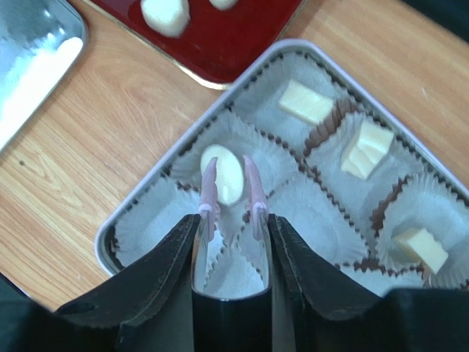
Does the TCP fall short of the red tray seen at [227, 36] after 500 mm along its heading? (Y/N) N
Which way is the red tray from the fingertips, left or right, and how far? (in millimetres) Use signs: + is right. -3
